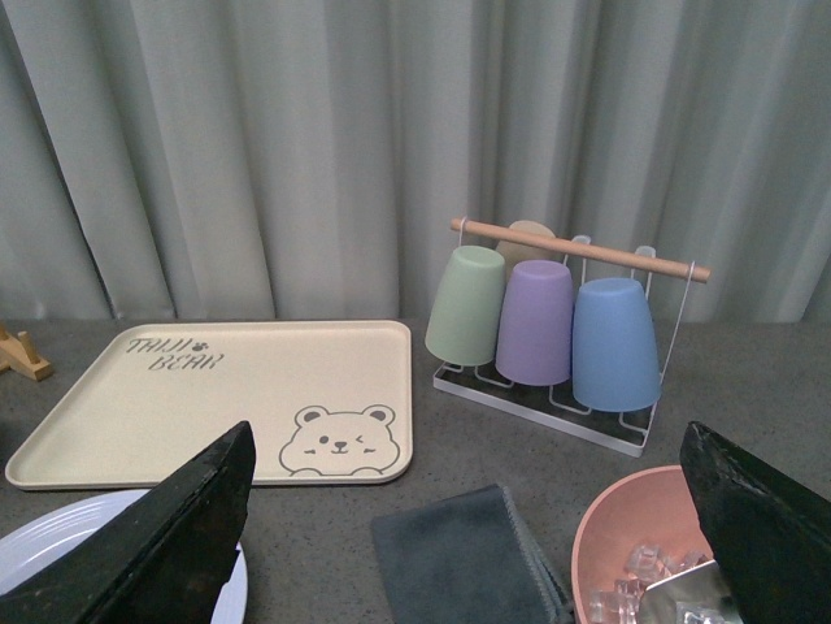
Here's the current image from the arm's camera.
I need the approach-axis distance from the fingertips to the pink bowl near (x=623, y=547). 6.2 in.
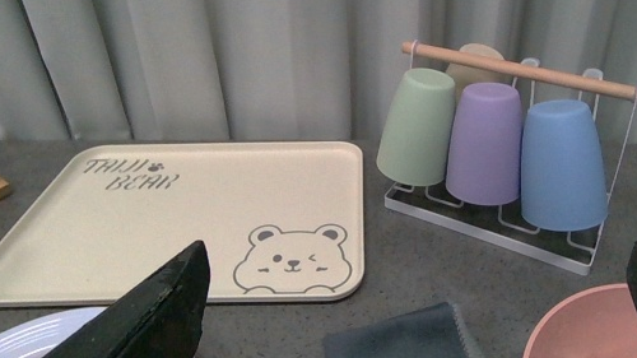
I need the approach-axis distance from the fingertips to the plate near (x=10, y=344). 7.5 in.
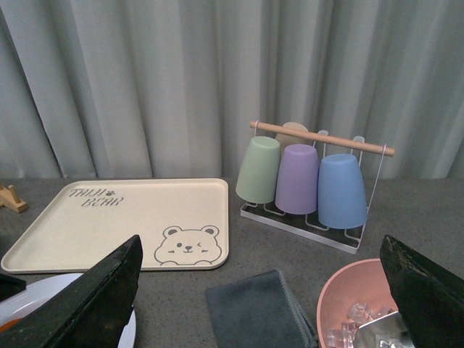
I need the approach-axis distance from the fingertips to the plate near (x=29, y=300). 7.1 in.
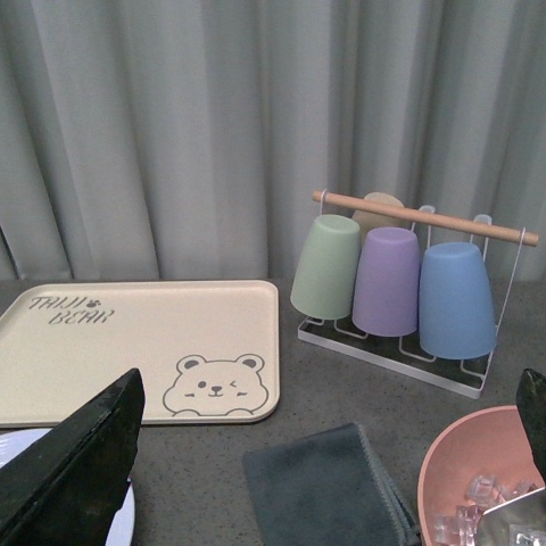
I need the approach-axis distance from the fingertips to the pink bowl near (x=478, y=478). 6.3 in.
